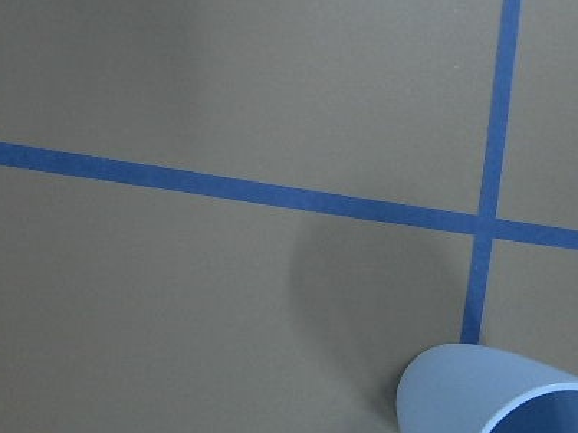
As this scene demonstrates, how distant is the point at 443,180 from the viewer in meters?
0.33

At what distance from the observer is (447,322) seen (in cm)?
33.5

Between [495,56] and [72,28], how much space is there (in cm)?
20.4

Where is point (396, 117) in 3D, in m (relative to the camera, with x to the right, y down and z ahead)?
(0.052, -0.049, 0.324)

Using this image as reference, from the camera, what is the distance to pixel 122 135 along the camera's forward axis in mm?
304

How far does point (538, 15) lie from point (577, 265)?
0.428ft

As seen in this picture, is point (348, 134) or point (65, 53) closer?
point (65, 53)

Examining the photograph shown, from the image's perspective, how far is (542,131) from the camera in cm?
33.7

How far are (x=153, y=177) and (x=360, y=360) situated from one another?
13.2 cm

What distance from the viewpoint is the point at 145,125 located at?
1.003 ft

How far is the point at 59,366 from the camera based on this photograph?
1.006 feet

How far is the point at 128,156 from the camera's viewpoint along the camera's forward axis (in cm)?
30.5

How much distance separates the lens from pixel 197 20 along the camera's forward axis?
1.004 ft

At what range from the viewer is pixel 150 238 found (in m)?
0.31

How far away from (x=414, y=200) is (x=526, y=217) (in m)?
0.06

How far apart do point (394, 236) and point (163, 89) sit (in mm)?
131

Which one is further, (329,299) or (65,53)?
(329,299)

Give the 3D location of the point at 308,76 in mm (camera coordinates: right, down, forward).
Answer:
(9, -67, 316)

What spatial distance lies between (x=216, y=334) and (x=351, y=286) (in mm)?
68

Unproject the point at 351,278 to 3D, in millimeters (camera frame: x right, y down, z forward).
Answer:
(30, 30, 326)
